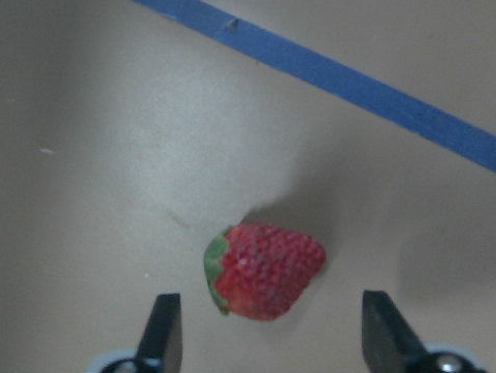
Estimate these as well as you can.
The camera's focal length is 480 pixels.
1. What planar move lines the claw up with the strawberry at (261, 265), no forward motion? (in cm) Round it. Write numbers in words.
zero centimetres to the left and two centimetres up
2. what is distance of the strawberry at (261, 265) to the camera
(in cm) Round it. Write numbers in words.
fifteen centimetres
